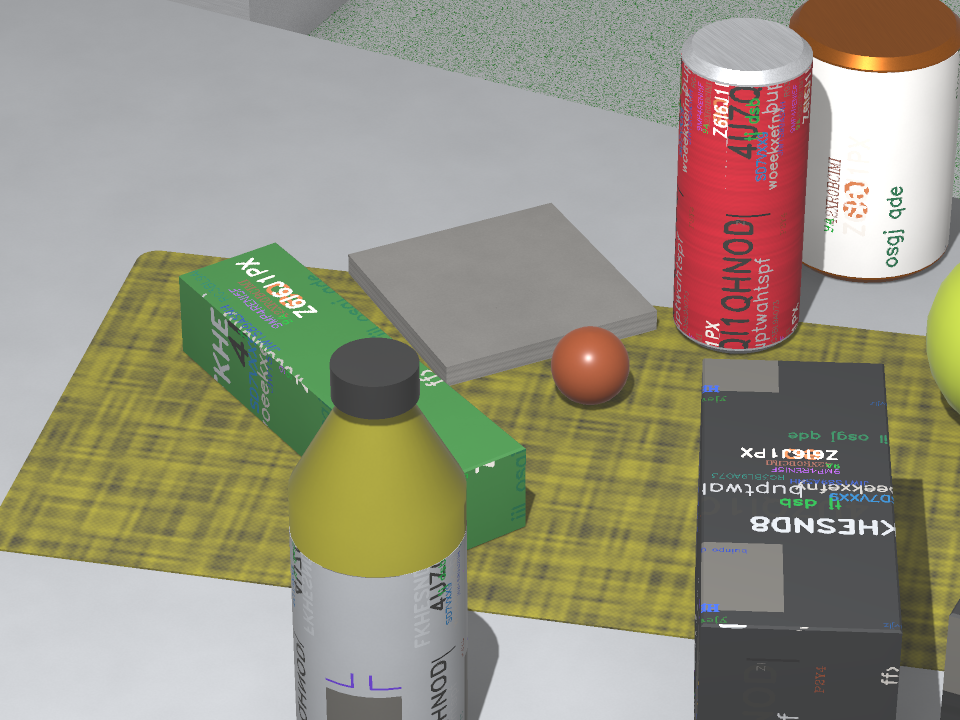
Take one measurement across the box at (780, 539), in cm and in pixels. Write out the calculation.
Real size ≈ 6.8 cm
Endpoints: (696, 539), (895, 539)
Size in pixels = 895 − 696 = 199 px
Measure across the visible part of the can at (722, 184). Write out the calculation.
Real size ≈ 5.2 cm
Endpoints: (677, 183), (805, 188)
Size in pixels = √((805 − 677)² + (188 − 183)²) = 128 px
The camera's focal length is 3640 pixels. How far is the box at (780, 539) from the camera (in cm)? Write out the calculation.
Distance from the camera = focal length × real size / size in pixels = 3640 × 6.8 / 199 = 124.4 cm
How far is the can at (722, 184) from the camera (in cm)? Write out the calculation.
Distance from the camera = focal length × real size / size in pixels = 3640 × 5.2 / 128 = 147.9 cm
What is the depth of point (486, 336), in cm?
151.0
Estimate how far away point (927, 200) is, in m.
1.546
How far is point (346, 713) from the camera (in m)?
1.259
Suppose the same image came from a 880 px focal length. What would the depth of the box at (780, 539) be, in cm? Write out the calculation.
Distance from the camera = focal length × real size / size in pixels = 880 × 6.8 / 199 = 30.1 cm
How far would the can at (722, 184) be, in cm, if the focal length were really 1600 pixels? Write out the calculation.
Distance from the camera = focal length × real size / size in pixels = 1600 × 5.2 / 128 = 65.0 cm
